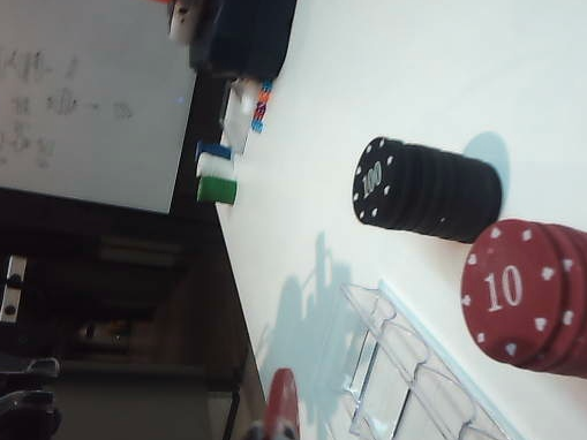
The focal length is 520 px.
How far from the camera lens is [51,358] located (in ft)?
0.943

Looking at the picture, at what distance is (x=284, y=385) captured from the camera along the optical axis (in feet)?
0.360

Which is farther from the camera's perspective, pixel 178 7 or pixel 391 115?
pixel 178 7

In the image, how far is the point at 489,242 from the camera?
146 mm

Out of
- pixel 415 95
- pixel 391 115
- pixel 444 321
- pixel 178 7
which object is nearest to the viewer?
pixel 444 321

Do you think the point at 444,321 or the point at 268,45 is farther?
the point at 268,45

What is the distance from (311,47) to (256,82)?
0.638 feet

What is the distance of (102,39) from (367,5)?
2.160 meters

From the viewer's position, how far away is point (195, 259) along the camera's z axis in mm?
3420

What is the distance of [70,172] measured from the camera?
8.124 ft

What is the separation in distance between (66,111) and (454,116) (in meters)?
2.403

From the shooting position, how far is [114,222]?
265.6cm

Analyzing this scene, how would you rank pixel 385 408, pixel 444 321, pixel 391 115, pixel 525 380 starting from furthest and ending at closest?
1. pixel 391 115
2. pixel 385 408
3. pixel 444 321
4. pixel 525 380

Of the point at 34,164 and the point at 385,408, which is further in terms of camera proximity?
the point at 34,164

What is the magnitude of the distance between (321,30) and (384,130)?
0.211 meters

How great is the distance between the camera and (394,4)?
1.168ft

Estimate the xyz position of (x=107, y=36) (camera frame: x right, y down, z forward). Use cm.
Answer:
(-78.5, -78.0, 228.5)

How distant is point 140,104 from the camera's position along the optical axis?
2.398 metres

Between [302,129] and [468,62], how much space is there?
272mm

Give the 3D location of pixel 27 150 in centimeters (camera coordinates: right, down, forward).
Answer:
(-118.3, -31.0, 241.4)

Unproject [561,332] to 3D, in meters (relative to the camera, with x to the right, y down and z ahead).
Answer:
(0.062, 0.026, 0.120)

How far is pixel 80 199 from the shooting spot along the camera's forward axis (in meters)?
2.536

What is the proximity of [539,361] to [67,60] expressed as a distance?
2.502 metres
